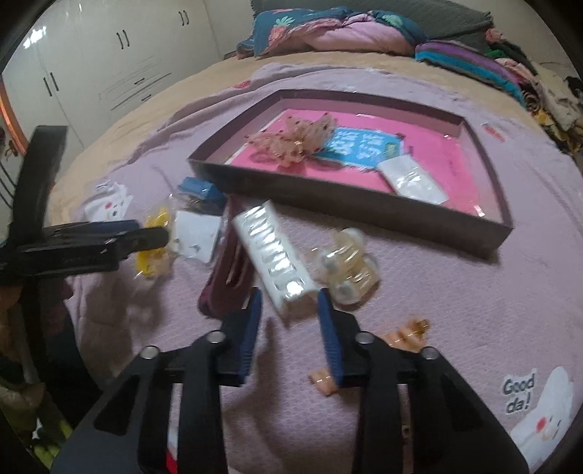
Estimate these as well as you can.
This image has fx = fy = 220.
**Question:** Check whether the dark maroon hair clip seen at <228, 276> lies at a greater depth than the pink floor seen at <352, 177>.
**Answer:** no

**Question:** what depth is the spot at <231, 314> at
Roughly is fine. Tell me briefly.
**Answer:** That's 10 cm.

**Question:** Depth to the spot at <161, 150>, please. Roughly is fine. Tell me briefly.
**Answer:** Approximately 34 cm.

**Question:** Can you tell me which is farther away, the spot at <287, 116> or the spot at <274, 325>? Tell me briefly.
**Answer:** The spot at <287, 116> is more distant.

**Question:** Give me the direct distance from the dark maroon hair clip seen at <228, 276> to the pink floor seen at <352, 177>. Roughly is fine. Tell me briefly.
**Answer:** I'd say 15 cm.

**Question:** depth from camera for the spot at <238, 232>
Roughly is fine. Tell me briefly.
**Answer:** 15 cm from the camera.

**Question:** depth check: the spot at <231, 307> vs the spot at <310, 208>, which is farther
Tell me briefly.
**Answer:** The spot at <310, 208> is the more distant one.

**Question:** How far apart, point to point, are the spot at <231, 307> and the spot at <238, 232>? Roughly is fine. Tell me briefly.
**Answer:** The distance is about 5 cm.

